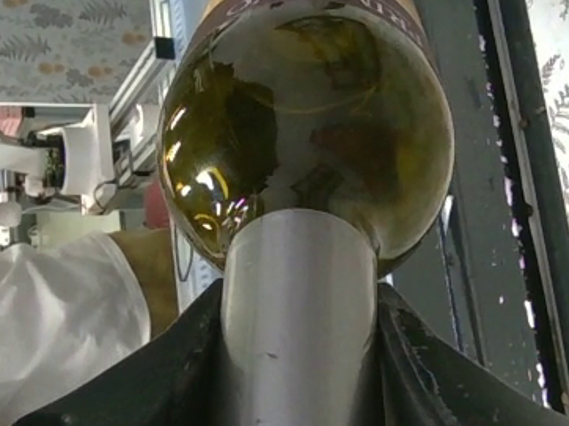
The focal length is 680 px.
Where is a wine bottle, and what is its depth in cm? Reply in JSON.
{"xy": [305, 123], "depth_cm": 13.8}
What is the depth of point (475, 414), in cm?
7.8
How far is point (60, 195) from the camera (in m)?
1.086
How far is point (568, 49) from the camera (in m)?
0.360
